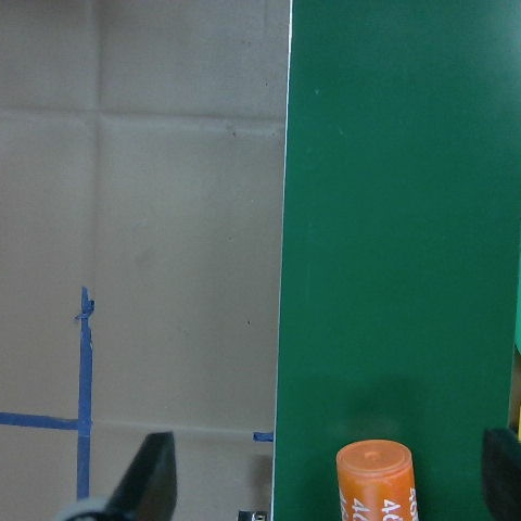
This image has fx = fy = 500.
Image vertical correction to aim the jaws at the orange cylinder located at (375, 467): Down.
forward distance from the gripper tips along the approach axis to the orange cylinder located at (375, 467): 118 millimeters.
